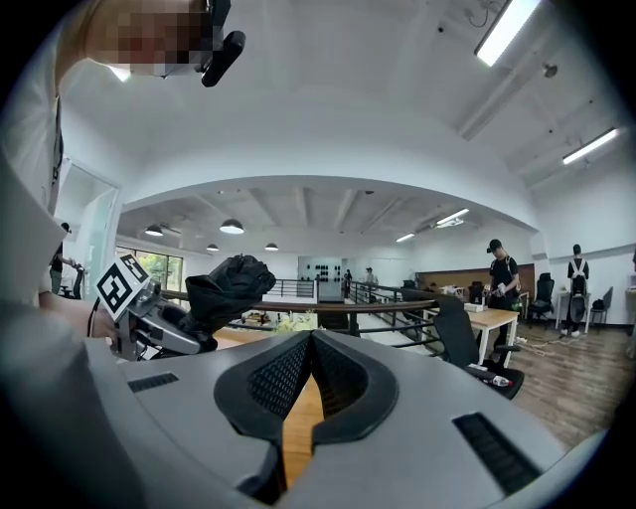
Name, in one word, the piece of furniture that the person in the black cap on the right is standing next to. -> Table
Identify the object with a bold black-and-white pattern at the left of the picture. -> It is a square-patterned visual marker attached to a grey device.
Measure how much further back the spot at (295, 250) is relative to the spot at (265, 205). I need it in meters. Leave out the unit. -> 2.0
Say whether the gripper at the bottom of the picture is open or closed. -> The gripper is closed, with the tips of its two black fingers together.
